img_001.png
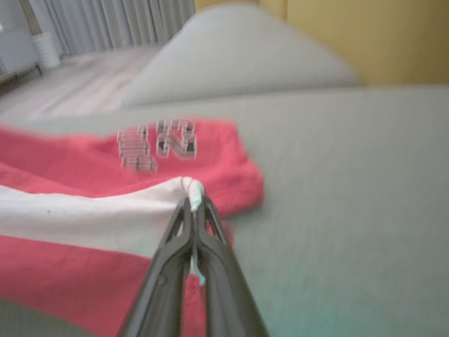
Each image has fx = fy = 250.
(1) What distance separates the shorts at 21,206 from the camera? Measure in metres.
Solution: Around 0.12 meters
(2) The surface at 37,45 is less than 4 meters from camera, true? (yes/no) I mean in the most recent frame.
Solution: Yes
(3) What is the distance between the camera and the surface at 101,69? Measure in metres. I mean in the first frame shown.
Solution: Around 2.43 meters
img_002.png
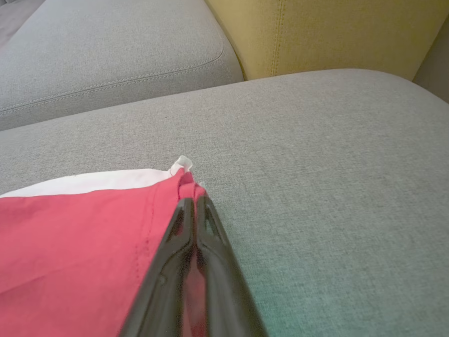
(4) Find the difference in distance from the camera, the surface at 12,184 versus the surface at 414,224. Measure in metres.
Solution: Around 0.03 meters
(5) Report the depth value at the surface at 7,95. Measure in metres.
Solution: Around 0.40 meters
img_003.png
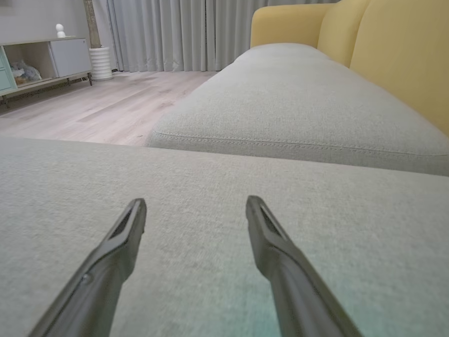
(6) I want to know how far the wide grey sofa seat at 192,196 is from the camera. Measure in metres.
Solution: Around 0.19 meters
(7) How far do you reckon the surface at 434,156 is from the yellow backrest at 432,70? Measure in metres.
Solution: Around 0.31 meters
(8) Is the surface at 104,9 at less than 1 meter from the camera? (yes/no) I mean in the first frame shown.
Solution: No
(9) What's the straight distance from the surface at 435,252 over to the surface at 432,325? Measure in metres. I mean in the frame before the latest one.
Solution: Around 0.05 meters
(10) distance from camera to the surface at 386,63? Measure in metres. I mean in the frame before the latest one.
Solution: Around 0.45 meters
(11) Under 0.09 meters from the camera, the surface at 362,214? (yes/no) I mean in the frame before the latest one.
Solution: No
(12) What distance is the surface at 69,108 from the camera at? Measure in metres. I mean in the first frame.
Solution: Around 1.58 meters
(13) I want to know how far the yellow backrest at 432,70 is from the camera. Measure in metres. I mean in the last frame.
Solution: Around 0.61 meters
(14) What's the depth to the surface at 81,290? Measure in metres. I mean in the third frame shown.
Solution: Around 0.06 meters
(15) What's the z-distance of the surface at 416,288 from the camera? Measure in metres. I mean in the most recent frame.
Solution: Around 0.13 meters
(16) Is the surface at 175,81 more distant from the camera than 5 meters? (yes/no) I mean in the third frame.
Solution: No
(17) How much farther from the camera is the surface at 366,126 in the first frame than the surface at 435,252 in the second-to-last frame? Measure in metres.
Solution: 0.12 meters
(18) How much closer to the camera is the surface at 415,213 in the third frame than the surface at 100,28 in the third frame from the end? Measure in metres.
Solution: 3.05 meters
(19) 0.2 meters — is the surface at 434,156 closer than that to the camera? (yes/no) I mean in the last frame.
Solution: No
